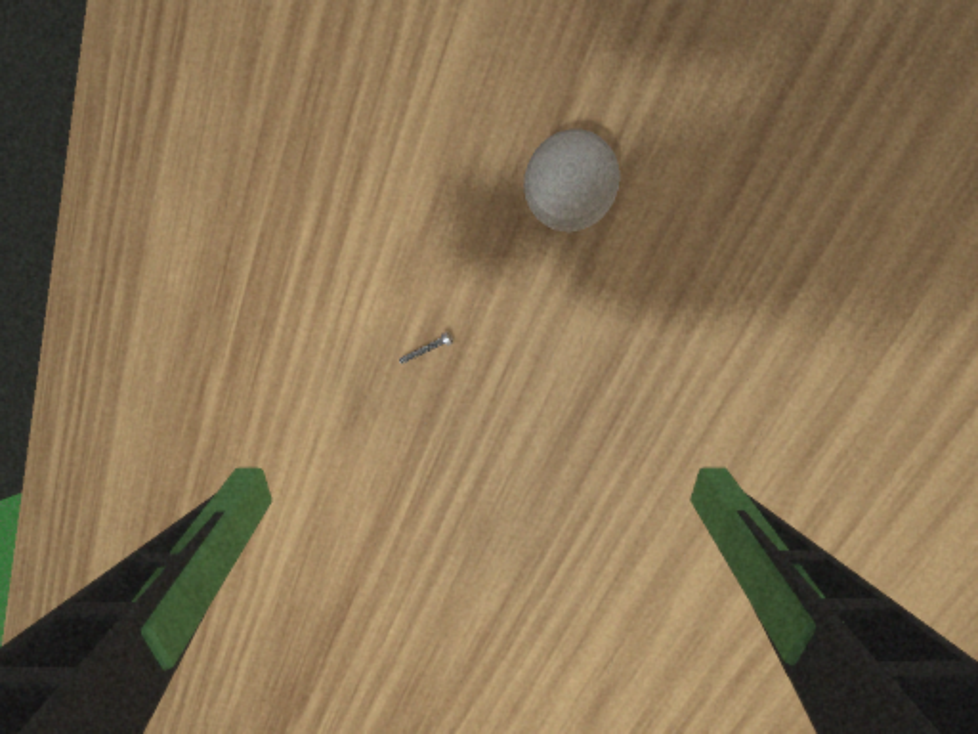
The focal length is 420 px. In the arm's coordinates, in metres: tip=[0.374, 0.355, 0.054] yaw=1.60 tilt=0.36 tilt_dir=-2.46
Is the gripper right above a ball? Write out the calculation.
Ball: at (572, 180)
Where the gripper would land: (541, 366)
Error right in the picture ~ 0.013 m
Error up in the picture ~ 0.080 m
Picture right, in the arm's axes = (cos(yaw), sin(yaw)) = (cos(1.60), sin(1.60)) = (-0.029, 1.000)
Picture up, in the arm's axes = (-sin(yaw), cos(yaw)) = (-1.000, -0.029)
Move = error right * picture right + error up * picture up = 0.013 * (-0.029, 1.000) + 0.080 * (-1.000, -0.029) = (-0.080, 0.011) m
New position = tip + move = (0.374, 0.355) + (-0.080, 0.011) = (0.294, 0.366) m
Distance to move = sqrt((-0.080)**2 + 0.011**2) = 0.081 m
Lined up (within 0.02 m)? 0.081 >= 0.02, so no
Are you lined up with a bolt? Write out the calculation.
Bolt: at (428, 346)
Where the gripper would land: (541, 366)
Error right in the picture ~ -0.059 m
Error up in the picture ~ 0.009 m
Picture right, in the arm's axes = (cos(yaw), sin(yaw)) = (cos(1.60), sin(1.60)) = (-0.029, 1.000)
Picture up, in the arm's axes = (-sin(yaw), cos(yaw)) = (-1.000, -0.029)
Move = error right * picture right + error up * picture up = -0.059 * (-0.029, 1.000) + 0.009 * (-1.000, -0.029) = (-0.007, -0.059) m
New position = tip + move = (0.374, 0.355) + (-0.007, -0.059) = (0.367, 0.296) m
Distance to move = sqrt((-0.007)**2 + (-0.059)**2) = 0.059 m
Lined up (within 0.02 m)? 0.059 >= 0.02, so no
